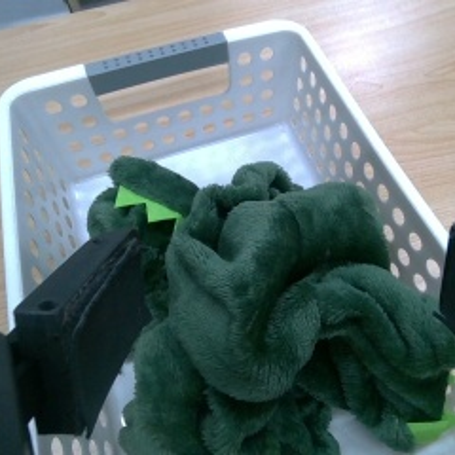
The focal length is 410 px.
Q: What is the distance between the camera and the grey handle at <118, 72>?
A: Around 22.4 cm.
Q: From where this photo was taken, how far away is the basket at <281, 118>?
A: 28.8 cm.
